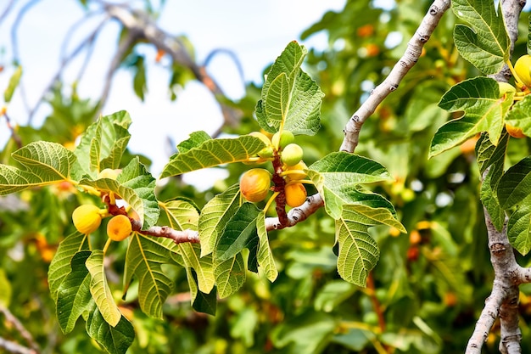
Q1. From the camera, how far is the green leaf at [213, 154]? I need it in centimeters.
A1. 98.0 centimeters

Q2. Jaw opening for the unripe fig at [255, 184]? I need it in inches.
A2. 1.3 inches

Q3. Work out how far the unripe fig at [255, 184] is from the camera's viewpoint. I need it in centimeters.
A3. 100.8 centimeters

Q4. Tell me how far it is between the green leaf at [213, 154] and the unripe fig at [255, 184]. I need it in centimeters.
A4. 6.2 centimeters

